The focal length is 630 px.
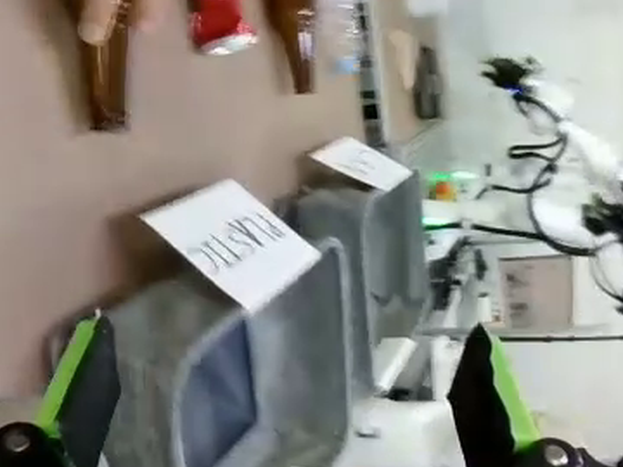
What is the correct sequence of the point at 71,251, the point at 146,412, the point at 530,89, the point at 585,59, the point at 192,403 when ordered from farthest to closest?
the point at 585,59 > the point at 530,89 > the point at 192,403 > the point at 71,251 > the point at 146,412

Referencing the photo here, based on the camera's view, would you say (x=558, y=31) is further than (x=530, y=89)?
Yes

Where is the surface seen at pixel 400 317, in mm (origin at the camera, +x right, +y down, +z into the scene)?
(130, 122, 899)

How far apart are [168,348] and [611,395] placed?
12.175ft

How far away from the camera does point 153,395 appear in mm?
332

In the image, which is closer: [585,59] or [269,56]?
[269,56]

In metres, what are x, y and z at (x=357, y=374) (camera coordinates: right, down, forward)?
(0.051, 0.152, 0.668)

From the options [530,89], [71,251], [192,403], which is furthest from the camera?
[530,89]

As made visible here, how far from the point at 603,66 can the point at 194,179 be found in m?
3.28

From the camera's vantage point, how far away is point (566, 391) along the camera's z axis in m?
3.51

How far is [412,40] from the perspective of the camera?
2.11 m

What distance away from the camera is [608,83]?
3182 mm

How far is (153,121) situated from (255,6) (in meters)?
0.24

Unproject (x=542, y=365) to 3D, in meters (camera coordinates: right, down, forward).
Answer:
(1.386, 0.797, 3.538)

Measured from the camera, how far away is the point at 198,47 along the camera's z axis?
53.5 cm

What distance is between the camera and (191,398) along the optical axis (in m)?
0.51

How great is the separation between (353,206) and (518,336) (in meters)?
2.42

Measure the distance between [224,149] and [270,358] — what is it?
0.688 ft

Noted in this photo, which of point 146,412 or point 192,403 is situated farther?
point 192,403

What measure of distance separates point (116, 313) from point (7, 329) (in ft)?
0.24

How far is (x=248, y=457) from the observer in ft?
1.89

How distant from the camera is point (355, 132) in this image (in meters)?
0.93

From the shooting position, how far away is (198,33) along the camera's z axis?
529mm
